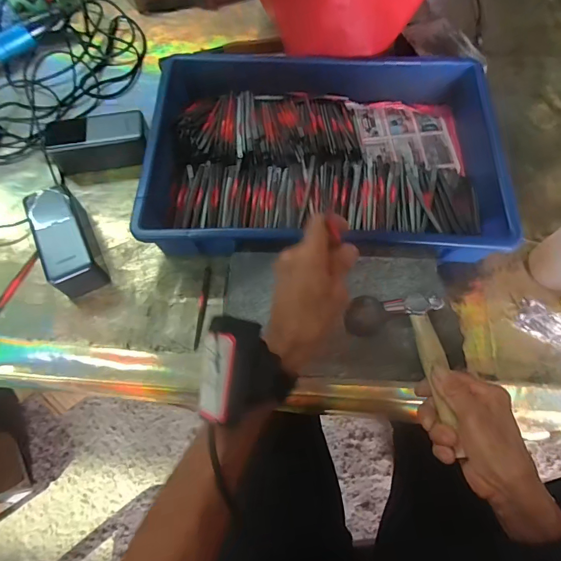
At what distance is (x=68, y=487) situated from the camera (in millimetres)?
850

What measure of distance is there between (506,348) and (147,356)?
41.4 cm

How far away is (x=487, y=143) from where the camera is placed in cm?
46.2

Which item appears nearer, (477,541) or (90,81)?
(477,541)

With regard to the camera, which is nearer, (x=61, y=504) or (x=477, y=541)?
(x=477, y=541)

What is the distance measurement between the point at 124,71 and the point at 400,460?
69.7 cm

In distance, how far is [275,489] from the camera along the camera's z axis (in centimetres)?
45.7

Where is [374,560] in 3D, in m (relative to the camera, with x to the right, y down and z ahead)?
(0.107, 0.319, 0.433)

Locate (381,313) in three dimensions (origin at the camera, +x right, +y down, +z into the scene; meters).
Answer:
(0.101, 0.033, 0.379)

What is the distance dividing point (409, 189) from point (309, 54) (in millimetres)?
229

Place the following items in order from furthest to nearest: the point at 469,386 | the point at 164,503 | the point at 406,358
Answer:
the point at 406,358
the point at 469,386
the point at 164,503

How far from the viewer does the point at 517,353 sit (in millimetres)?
436

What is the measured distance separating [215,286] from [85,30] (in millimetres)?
491

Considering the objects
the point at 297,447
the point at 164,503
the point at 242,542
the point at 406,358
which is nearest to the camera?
the point at 164,503

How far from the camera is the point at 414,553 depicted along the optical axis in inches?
16.90

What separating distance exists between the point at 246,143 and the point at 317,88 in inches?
5.59

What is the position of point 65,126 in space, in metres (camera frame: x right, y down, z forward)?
(-0.283, -0.202, 0.498)

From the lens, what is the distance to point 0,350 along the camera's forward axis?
437 millimetres

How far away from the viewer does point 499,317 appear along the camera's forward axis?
452mm

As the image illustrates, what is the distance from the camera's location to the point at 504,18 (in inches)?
25.38

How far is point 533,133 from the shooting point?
549mm

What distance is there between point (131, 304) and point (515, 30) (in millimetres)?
753

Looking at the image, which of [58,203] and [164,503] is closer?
[164,503]
